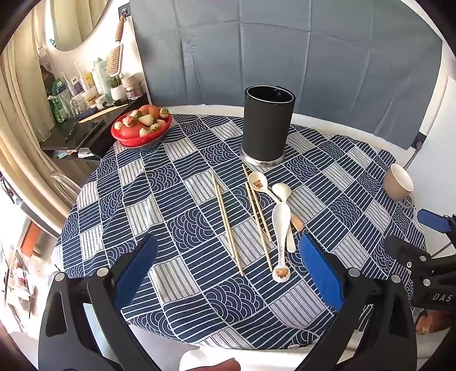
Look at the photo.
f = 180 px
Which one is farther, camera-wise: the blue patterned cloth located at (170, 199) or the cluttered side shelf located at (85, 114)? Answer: My answer is the cluttered side shelf.
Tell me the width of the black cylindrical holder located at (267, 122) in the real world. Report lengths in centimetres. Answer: It measures about 9.7cm.
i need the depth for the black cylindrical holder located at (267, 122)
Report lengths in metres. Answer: 0.324m.
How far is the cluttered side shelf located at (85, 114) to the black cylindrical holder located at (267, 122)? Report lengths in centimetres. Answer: Roughly 75.3cm in a straight line.
